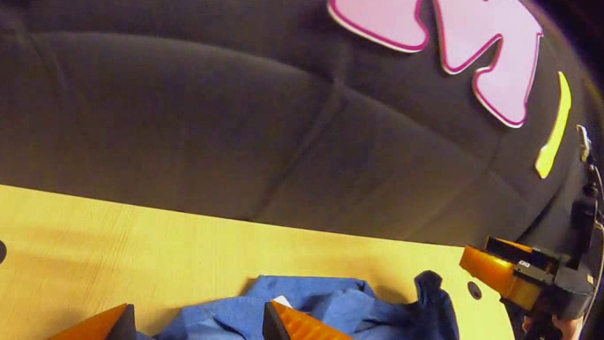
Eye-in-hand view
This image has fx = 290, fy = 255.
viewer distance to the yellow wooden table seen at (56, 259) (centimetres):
22
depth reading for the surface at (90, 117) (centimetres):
22
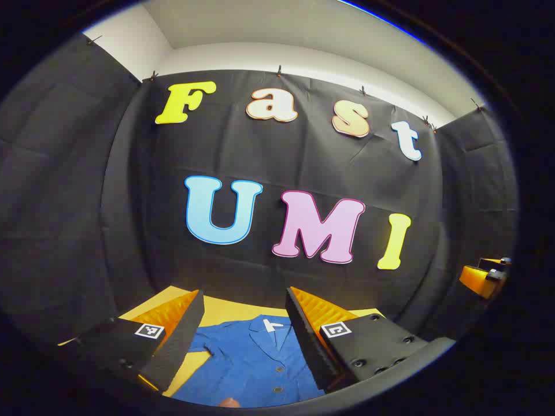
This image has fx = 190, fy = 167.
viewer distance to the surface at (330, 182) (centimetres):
82
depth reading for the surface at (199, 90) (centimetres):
78
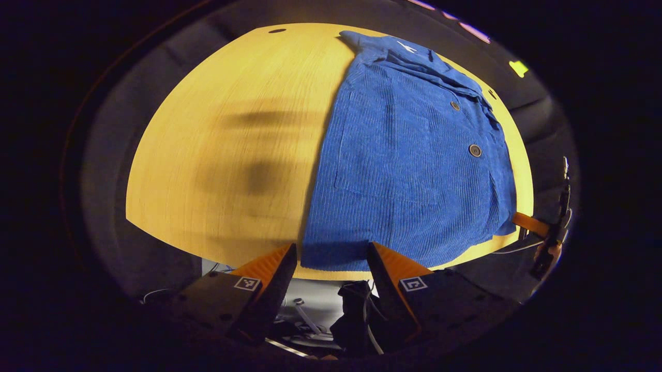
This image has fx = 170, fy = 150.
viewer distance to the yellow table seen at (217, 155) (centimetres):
16
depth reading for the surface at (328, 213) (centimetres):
15
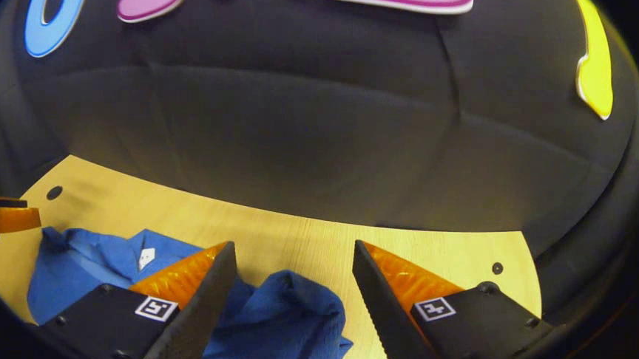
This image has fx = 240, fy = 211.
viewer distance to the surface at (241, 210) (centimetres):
35
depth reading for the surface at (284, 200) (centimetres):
33
